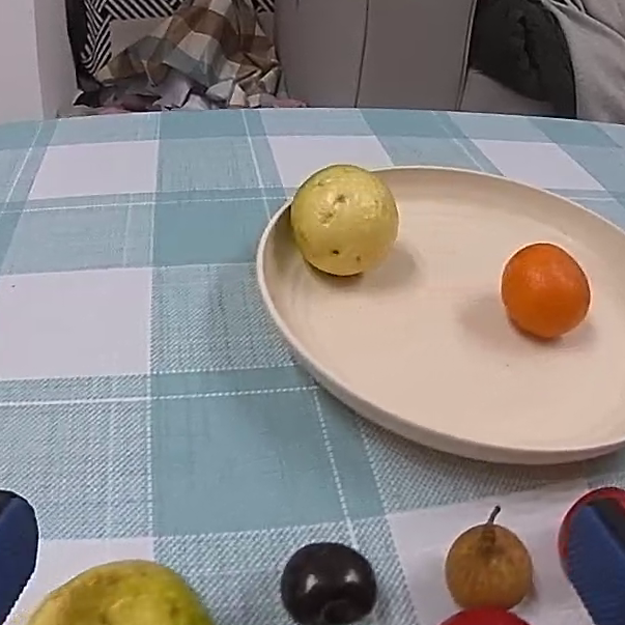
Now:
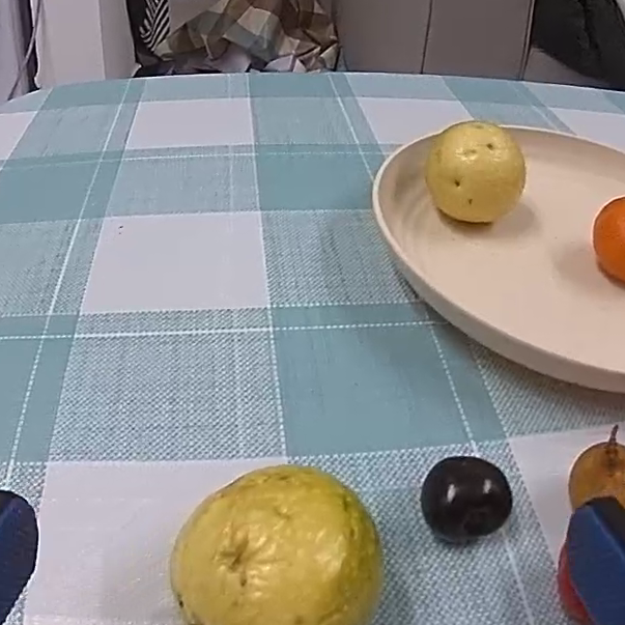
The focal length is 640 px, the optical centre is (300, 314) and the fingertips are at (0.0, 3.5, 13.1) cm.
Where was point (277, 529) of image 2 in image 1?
out of view
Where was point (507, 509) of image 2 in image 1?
[371, 598]
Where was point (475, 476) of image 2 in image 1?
[335, 566]
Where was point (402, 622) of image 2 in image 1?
out of view
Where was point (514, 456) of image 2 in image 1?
[392, 534]
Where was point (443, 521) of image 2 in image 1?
[302, 612]
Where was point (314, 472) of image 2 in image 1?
[154, 568]
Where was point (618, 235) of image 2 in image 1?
[527, 286]
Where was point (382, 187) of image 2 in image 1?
[268, 240]
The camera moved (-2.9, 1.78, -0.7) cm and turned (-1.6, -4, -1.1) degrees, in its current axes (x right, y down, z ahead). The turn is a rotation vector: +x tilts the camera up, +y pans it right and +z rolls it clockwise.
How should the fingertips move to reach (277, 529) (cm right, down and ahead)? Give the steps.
Match in image 1: out of view, so can't triangulate
Estimated depth ≈ 12.4 cm
Right of the camera = (x − centre x) × depth / focal length = (277 − 300) × 12.4 / 640 = -0.4 cm
Down from the camera = (y − centre y) × depth / focal length = (529 − 314) × 12.4 / 640 = 4.2 cm
From the fingertips = (right, down, depth) − fingertips = (-0.4, 4.2, 12.4) − (0.0, 3.5, 13.1) = (-0.4, 0.7, -0.7) cm
Between the fingers? yes
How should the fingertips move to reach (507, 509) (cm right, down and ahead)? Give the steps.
Match in image 1: (371, 598)
Lens distortion: too large to triangulate
Estimated depth ≈ 16.5 cm
Right of the camera ≈ 5.7 cm
Down from the camera ≈ 5.4 cm
From the fingertips = (right, down, depth) − fingertips = (5.7, 5.4, 16.5) − (0.0, 3.5, 13.1) = (5.7, 1.9, 3.4) cm
Between the fingers? no
